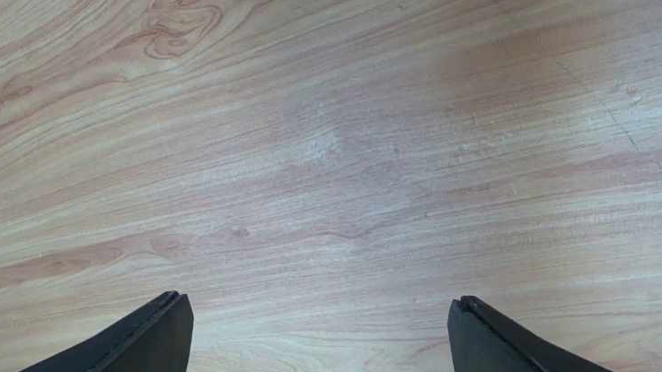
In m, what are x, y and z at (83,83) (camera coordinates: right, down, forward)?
(-0.128, -0.052, 0.299)

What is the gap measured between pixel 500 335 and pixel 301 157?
0.174 m

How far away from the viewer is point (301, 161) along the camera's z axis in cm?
27.1

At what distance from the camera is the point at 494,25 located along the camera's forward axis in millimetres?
225

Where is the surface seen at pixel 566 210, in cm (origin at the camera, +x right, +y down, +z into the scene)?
(9.6, 1.0, 23.7)

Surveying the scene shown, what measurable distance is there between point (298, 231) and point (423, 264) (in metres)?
0.063

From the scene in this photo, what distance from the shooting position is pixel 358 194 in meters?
0.267

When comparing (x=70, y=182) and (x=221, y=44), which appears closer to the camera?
(x=221, y=44)

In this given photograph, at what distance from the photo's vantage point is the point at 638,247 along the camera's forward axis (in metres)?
0.232

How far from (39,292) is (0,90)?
131 millimetres

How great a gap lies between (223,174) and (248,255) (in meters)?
0.045

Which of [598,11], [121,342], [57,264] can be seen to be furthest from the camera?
[57,264]

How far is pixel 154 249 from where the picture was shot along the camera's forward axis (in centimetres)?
32.0

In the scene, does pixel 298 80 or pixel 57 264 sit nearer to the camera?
pixel 298 80

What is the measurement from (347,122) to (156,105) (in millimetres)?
99

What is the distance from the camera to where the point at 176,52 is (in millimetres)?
275

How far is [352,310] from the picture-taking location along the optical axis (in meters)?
0.288

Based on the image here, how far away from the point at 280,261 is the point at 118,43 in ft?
0.435

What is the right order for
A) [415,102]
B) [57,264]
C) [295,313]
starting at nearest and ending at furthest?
[415,102] → [295,313] → [57,264]

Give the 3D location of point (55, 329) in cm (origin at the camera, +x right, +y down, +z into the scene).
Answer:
(-18.3, 9.5, 37.2)

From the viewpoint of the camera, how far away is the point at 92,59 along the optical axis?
11.52 inches

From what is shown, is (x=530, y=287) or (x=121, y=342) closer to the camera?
(x=121, y=342)

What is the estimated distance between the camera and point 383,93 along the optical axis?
0.248m
